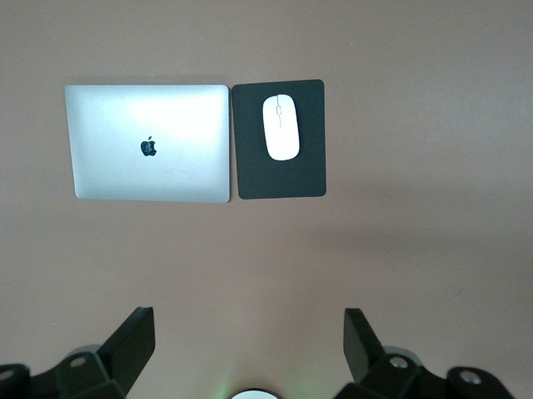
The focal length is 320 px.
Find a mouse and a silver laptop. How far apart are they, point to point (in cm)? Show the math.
Mouse: at (281, 136), depth ~ 57.1 cm
Silver laptop: at (148, 143), depth ~ 59.7 cm
Gap across the image ~ 24.6 cm
Depth gap = 59.7 - 57.1 = 2.6 cm
Distance = sqrt(gap across the image**2 + depth gap**2) = sqrt(24.6**2 + 2.6**2) = 24.7 cm
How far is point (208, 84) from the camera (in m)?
0.57
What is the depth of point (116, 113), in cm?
59.1
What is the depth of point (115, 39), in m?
0.57
